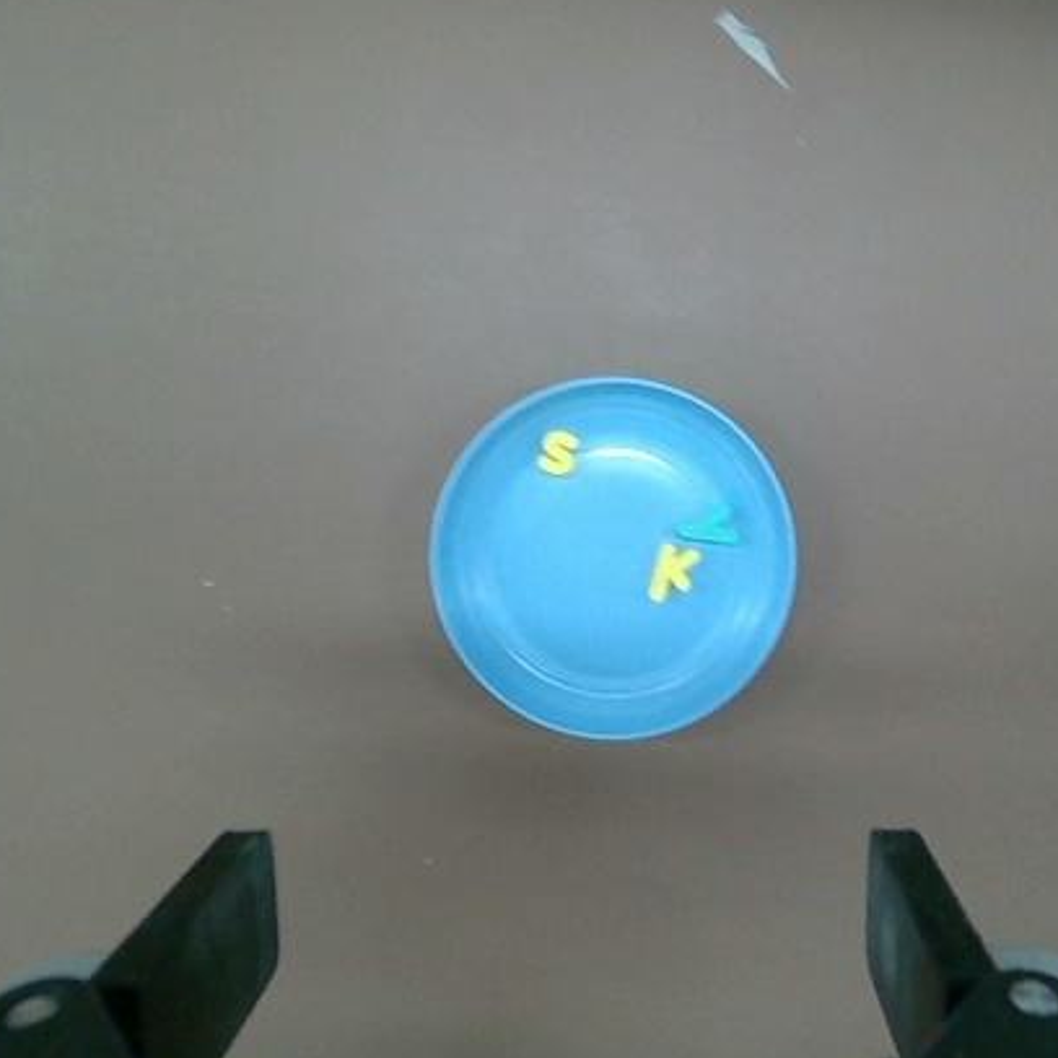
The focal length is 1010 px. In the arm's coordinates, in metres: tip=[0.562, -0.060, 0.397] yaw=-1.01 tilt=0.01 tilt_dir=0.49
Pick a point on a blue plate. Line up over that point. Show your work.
Blue plate: at (615, 538)
Going straight down, the gripper lands at: (620, 531)
Error right in the picture ≈ -0.003 m
Error up in the picture ≈ -0.004 m
Picture right, in the arm's axes = (cos(yaw), sin(yaw)) = (cos(-1.01), sin(-1.01)) = (0.532, -0.847)
Picture up, in the arm's axes = (-sin(yaw), cos(yaw)) = (0.847, 0.532)
Move = error right × picture right + error up × picture up = -0.003 × (0.532, -0.847) + (-0.004) × (0.847, 0.532) = (-0.005, 0.000) m
Target = tip + move = (0.562, -0.060) + (-0.005, 0.000) = (0.557, -0.060) m
Length of the move = √((-0.005)² + 0.000²) = 0.005 m
Lined up before the move (within 0.02 m)? 0.005 < 0.02, so yes
